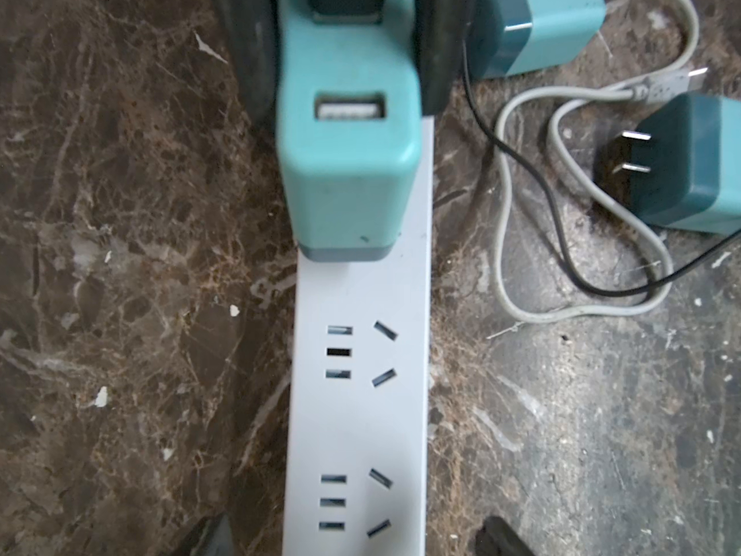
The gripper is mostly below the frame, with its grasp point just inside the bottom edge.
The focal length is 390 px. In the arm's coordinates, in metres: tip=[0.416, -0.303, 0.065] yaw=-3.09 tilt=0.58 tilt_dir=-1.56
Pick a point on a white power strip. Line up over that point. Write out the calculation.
White power strip: at (360, 401)
Spot straight below the gripper: (349, 504)
Offset right in the image ≈ 0.002 m
Offset up in the image ≈ 0.029 m
Image right, in the arm's axes = (cos(yaw), sin(yaw)) = (cos(-3.09), sin(-3.09)) = (-0.999, -0.052)
Image up, in the arm's axes = (-sin(yaw), cos(yaw)) = (0.052, -0.999)
Move = offset right × image right + offset up × image up = 0.002 × (-0.999, -0.052) + 0.029 × (0.052, -0.999) = (0.000, -0.029) m
Goal = tip + move = (0.416, -0.303) + (0.000, -0.029) = (0.416, -0.332) m
Length of the move = √(0.000² + (-0.029)²) = 0.029 m
Lined up already (within 0.02 m)? 0.029 ≥ 0.02, so no
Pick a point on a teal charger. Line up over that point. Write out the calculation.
Teal charger: at (347, 170)
Spot straight below the gripper: (349, 504)
Offset right in the image ≈ -0.002 m
Offset up in the image ≈ 0.070 m
Image right, in the arm's axes = (cos(yaw), sin(yaw)) = (cos(-3.09), sin(-3.09)) = (-0.999, -0.052)
Image up, in the arm's axes = (-sin(yaw), cos(yaw)) = (0.052, -0.999)
Move = offset right × image right + offset up × image up = -0.002 × (-0.999, -0.052) + 0.070 × (0.052, -0.999) = (0.006, -0.070) m
Goal = tip + move = (0.416, -0.303) + (0.006, -0.070) = (0.422, -0.373) m
Length of the move = √(0.006² + (-0.070)²) = 0.070 m
Lined up already (within 0.02 m)? 0.070 ≥ 0.02, so no
